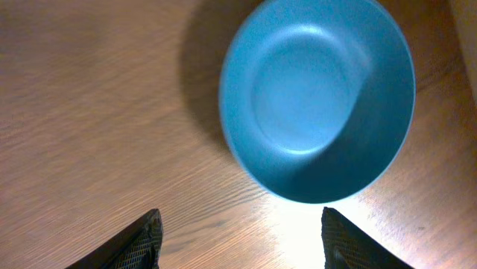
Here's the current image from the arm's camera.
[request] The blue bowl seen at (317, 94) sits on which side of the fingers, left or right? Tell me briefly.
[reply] Right, judging by the image.
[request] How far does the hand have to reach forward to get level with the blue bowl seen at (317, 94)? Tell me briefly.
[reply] 0.194 m more.
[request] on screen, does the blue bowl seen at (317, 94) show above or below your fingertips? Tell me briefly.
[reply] In the picture, the blue bowl seen at (317, 94) is above the fingertips.
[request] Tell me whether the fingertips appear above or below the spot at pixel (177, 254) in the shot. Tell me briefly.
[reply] In the shot, the fingertips are above the spot at pixel (177, 254).
